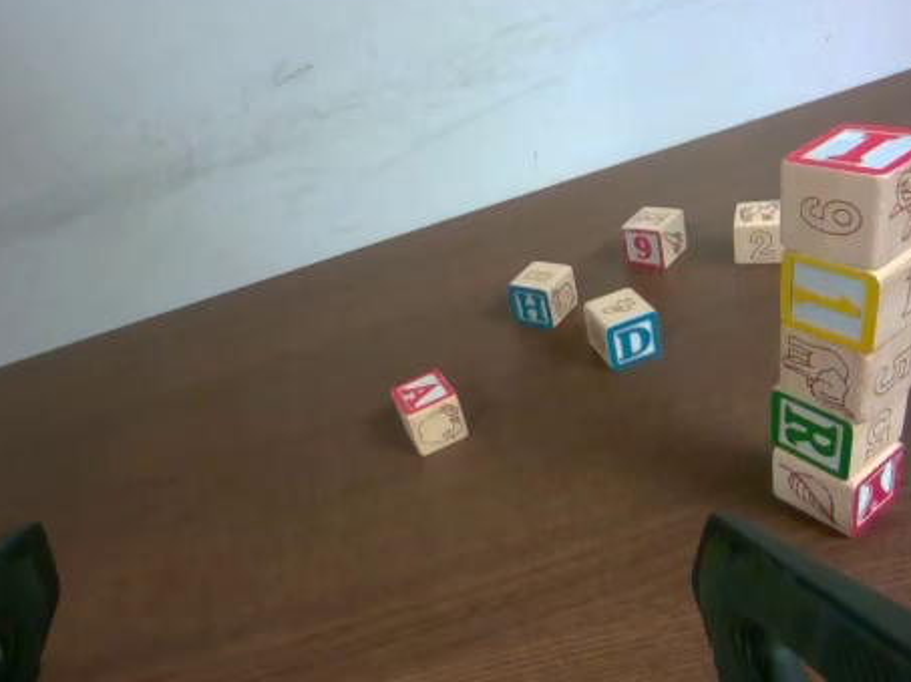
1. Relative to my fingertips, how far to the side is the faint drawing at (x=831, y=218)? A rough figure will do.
right by 5 inches
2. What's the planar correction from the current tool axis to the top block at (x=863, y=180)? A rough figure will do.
right by 5 inches / up by 1 inch
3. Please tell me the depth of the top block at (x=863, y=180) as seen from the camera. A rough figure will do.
7 inches
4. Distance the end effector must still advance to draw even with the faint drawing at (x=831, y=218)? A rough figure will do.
5 inches
